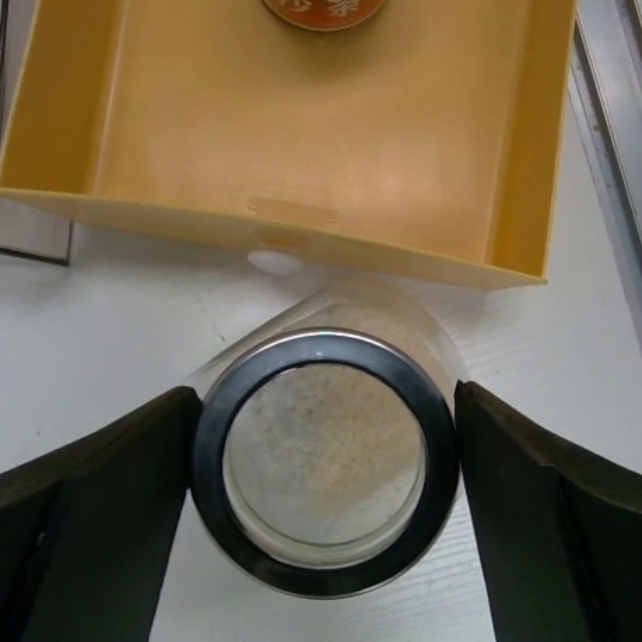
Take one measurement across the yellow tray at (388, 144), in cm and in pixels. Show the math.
True size ≈ 18.1 cm
Opposite edges: (21, 79), (558, 139)
Size in the image = √((558 - 21)² + (139 - 79)²) = 540 px
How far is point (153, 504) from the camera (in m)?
0.116
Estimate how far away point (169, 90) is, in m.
0.237
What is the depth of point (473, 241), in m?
0.241
